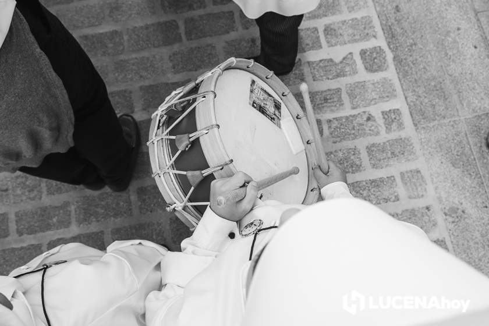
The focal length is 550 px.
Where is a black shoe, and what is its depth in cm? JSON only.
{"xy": [135, 146], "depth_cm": 181.8}
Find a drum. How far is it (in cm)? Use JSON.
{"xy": [230, 138], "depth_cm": 129.6}
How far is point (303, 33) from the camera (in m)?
1.930
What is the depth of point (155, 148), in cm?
137.0
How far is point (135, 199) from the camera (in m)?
1.815
